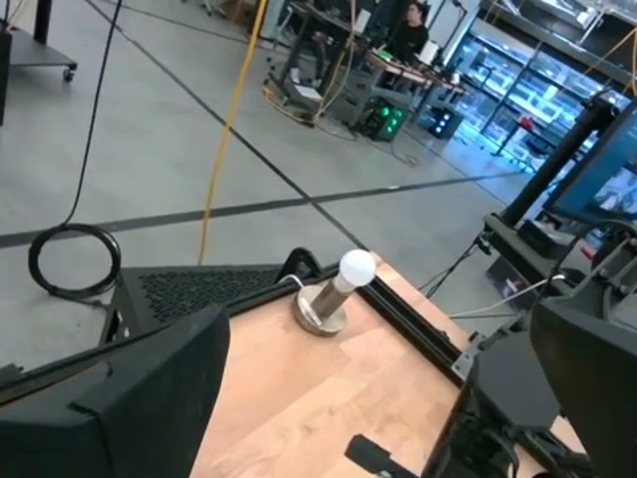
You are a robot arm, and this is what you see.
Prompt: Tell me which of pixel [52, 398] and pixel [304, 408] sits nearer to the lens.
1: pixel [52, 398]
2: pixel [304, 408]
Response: 1

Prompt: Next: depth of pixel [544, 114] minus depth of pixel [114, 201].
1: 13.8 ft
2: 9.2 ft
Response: 2

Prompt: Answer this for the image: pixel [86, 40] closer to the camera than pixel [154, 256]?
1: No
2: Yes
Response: 1

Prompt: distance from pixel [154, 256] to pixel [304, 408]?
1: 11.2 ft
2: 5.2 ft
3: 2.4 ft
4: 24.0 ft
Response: 2

